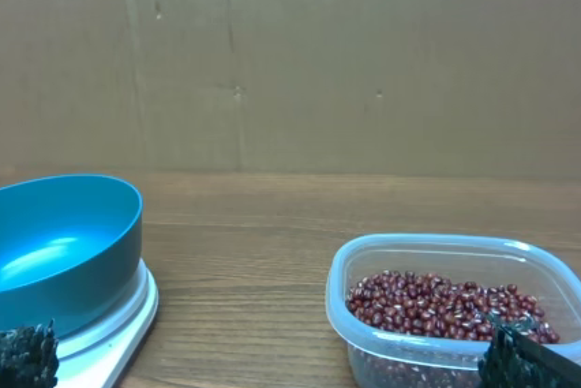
Q: Compute the distance along the gripper's forward axis from the finger tips to the white scale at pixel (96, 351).
A: about 16.6 cm
Q: The blue bowl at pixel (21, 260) — how far ahead of the fingertips along the approach axis?
A: about 24.9 cm
Q: What's the planar correction from the current tool axis to the white scale?
A: left 12.8 cm, then down 16.7 cm
Q: How far should you strafe to line up with the blue bowl?
A: left 22.1 cm
